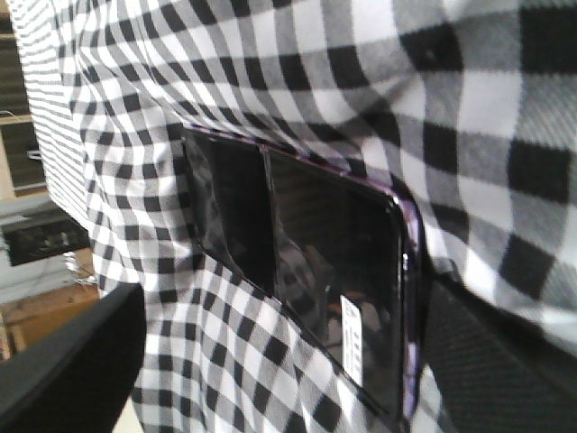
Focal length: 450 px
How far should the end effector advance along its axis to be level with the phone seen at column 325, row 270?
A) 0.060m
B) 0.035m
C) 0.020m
B
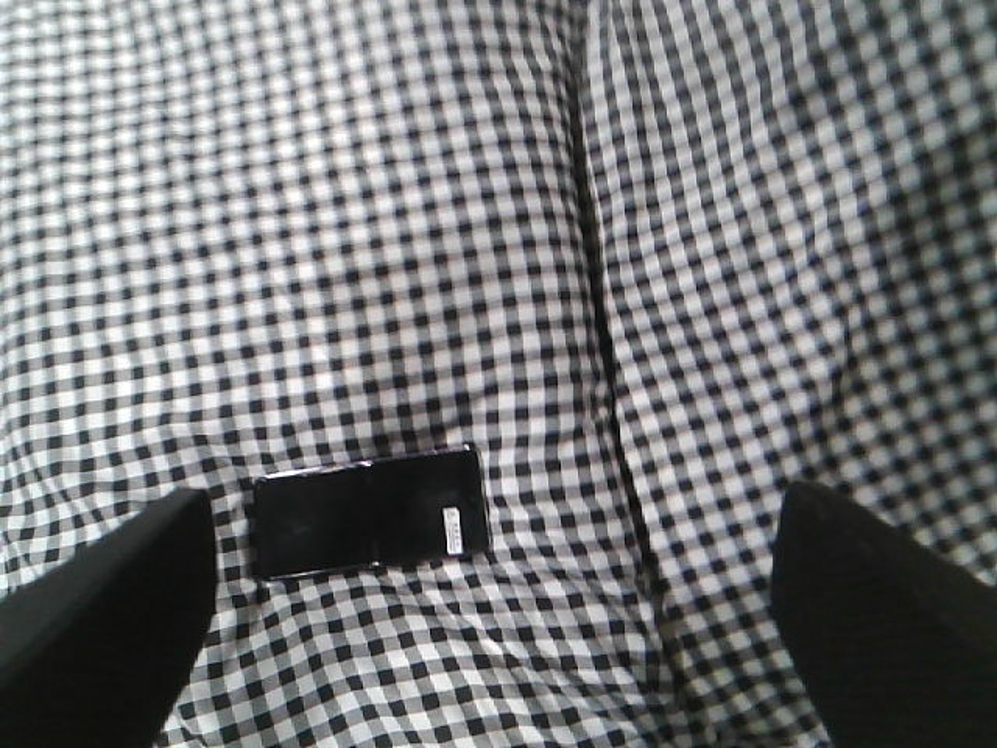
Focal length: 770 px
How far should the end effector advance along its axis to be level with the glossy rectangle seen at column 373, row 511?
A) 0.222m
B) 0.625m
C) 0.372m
C
